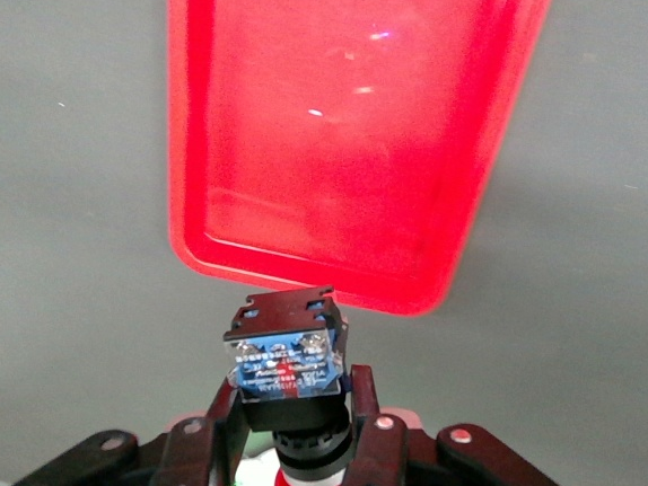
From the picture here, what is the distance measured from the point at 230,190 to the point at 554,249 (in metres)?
0.308

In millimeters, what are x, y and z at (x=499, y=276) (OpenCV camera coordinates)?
(170, 33, 421)

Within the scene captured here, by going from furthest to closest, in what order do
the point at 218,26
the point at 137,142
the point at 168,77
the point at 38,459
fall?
the point at 38,459 → the point at 137,142 → the point at 168,77 → the point at 218,26

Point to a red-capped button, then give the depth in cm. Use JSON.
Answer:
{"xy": [286, 359], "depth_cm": 13.4}

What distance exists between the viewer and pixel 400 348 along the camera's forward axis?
0.476 meters

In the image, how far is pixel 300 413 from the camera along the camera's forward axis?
140 millimetres

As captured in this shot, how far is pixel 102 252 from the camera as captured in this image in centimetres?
47.1

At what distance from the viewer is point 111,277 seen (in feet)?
1.592

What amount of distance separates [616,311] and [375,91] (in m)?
0.316

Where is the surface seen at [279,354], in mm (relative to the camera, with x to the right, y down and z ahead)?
(-14, 34, 134)

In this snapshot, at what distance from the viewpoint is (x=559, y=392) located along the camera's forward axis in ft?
1.554

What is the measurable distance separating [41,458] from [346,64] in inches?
28.29

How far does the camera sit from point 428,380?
0.490 metres

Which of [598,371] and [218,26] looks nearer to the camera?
[218,26]

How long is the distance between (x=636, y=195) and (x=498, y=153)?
0.124m

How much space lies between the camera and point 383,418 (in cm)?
11.9

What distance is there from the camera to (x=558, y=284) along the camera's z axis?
416 mm

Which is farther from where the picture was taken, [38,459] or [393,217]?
[38,459]
